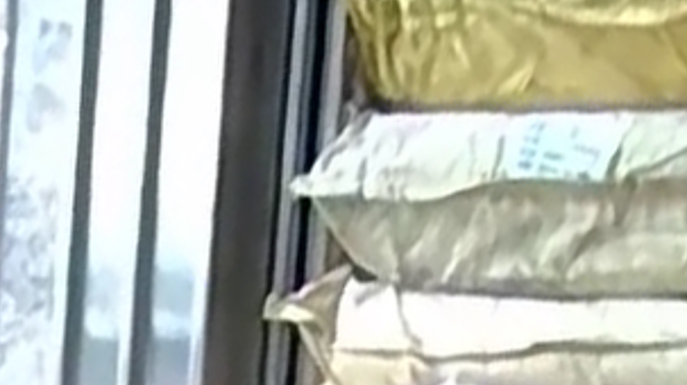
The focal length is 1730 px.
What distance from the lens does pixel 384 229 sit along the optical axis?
4.291 feet

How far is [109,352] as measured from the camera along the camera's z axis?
1.442 meters

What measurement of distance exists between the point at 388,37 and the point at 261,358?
272 mm

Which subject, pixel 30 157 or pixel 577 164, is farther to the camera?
pixel 30 157

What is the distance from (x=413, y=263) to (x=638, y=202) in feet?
0.646

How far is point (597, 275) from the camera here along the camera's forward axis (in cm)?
127.8

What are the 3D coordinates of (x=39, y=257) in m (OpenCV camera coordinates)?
(-0.245, 0.053, 1.425)

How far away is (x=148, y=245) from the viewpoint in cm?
140.9

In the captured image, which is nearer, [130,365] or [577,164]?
[577,164]

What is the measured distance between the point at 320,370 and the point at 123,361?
0.581 ft

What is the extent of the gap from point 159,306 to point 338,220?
0.582 feet

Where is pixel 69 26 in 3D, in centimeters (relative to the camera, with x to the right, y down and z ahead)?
(-21.8, -13.3, 141.4)

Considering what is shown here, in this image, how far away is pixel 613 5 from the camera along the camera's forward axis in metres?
1.254

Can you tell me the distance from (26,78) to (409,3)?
33.1 centimetres

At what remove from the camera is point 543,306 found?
1.298m

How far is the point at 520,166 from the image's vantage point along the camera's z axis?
1271 millimetres

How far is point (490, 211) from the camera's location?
129.4 centimetres

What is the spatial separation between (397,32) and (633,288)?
266mm

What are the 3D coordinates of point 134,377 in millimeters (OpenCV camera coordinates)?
(-170, 151, 1426)

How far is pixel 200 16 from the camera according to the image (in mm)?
1338

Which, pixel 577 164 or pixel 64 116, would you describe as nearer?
pixel 577 164
